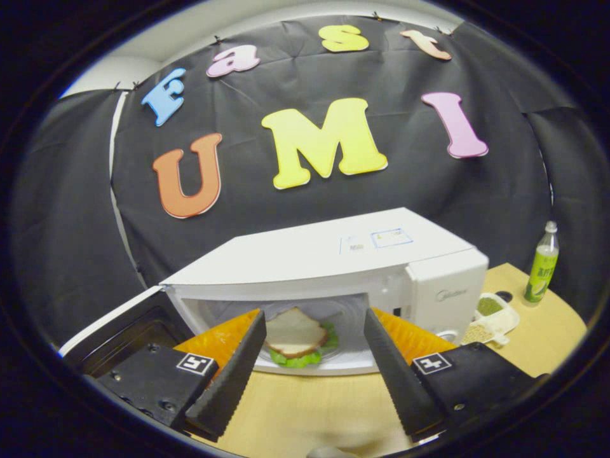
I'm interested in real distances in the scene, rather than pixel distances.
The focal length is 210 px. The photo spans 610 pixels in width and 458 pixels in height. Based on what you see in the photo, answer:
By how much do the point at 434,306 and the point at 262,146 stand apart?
2.078 ft

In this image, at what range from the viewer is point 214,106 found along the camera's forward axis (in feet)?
1.83

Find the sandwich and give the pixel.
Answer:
[298,337]

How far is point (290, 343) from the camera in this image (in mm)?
314

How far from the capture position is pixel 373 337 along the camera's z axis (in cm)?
11.3

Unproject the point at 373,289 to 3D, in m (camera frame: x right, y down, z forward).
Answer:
(0.072, 0.071, 0.195)

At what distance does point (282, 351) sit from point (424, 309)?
0.26 meters

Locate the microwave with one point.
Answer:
(332,255)

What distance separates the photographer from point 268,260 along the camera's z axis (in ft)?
0.98

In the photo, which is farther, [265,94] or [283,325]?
[265,94]

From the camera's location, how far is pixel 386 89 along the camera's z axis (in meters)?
0.49

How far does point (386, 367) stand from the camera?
0.08 meters

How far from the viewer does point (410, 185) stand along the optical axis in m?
0.54

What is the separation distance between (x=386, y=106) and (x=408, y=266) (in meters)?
0.62

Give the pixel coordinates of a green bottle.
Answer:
[541,264]

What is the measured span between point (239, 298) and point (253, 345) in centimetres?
13.5

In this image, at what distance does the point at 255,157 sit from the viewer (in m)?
0.59

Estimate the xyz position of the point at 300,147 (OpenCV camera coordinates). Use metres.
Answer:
(-0.013, -0.286, 0.586)

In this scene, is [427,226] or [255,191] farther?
[255,191]

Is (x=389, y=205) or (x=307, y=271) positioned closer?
(x=307, y=271)
